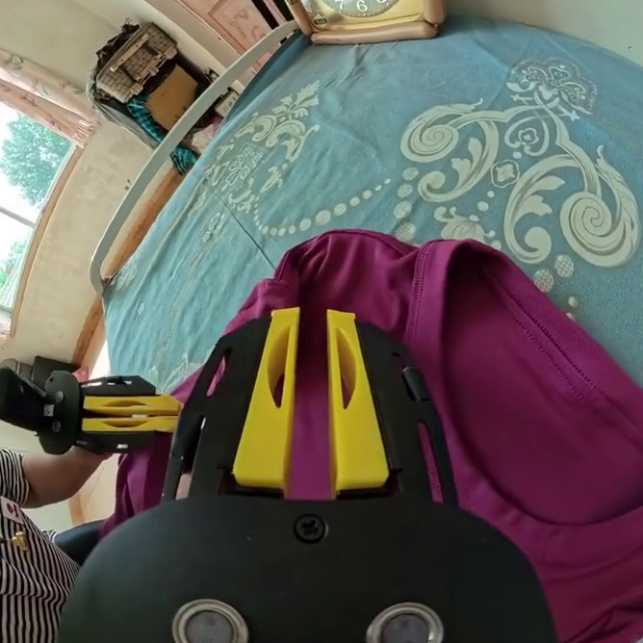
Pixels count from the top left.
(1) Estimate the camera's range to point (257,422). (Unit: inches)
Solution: It's roughly 2.8 in from the lens.
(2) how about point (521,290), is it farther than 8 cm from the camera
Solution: yes
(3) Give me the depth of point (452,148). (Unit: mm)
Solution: 221 mm.
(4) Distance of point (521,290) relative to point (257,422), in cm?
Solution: Best guess: 17.4 cm.
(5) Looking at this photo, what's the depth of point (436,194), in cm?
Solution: About 22.1 cm from the camera.
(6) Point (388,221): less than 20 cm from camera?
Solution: no
